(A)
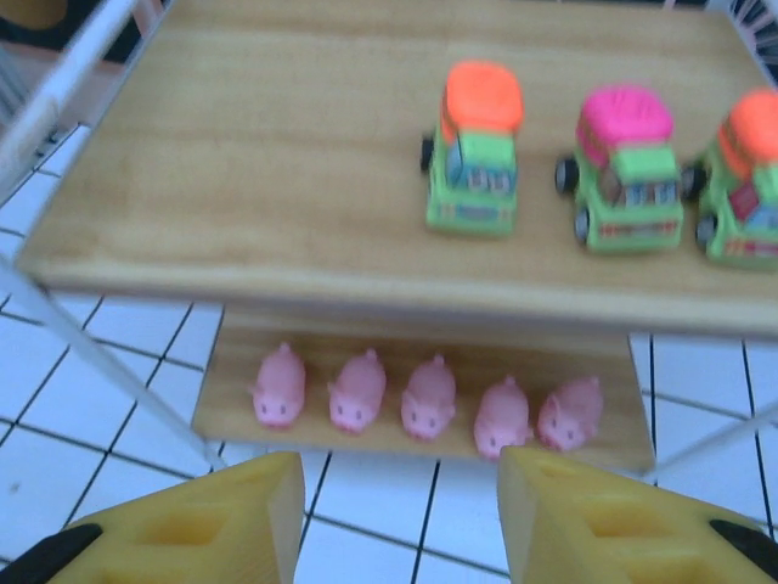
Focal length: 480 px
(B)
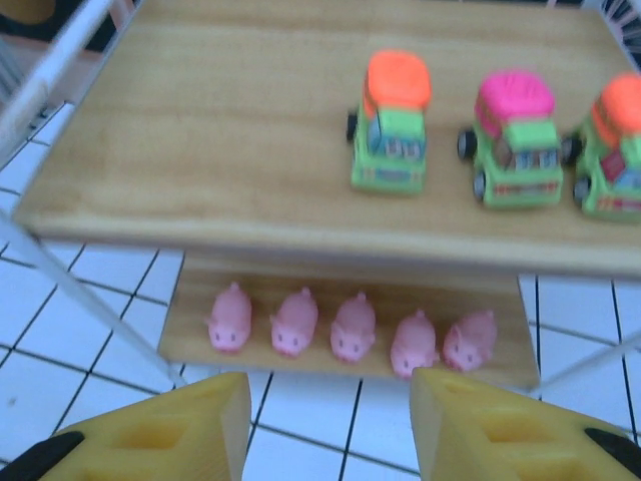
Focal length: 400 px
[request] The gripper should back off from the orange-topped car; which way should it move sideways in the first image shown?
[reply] Left.
